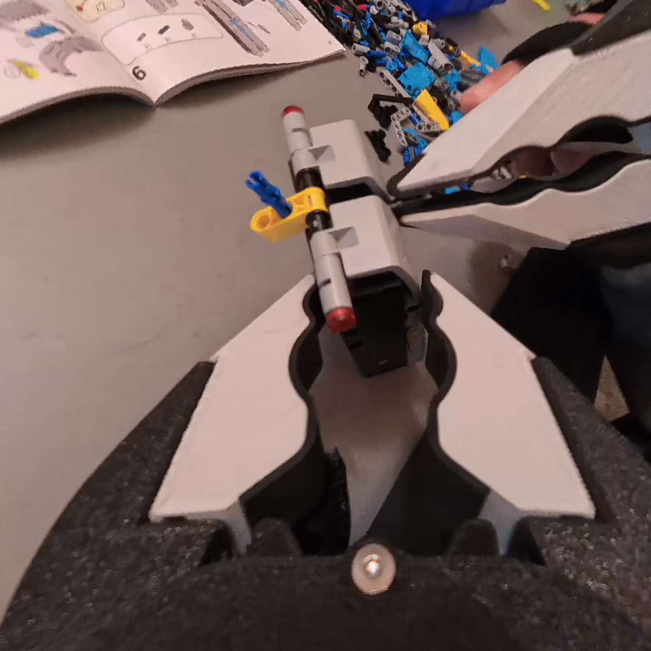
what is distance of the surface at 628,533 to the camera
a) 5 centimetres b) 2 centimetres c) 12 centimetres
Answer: a) 5 centimetres
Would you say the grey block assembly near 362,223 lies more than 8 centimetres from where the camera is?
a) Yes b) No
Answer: a) Yes
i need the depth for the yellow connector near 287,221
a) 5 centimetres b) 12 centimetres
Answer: b) 12 centimetres
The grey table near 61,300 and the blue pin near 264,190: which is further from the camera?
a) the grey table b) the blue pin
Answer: a) the grey table
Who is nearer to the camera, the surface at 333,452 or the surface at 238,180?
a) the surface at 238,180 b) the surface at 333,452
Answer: b) the surface at 333,452
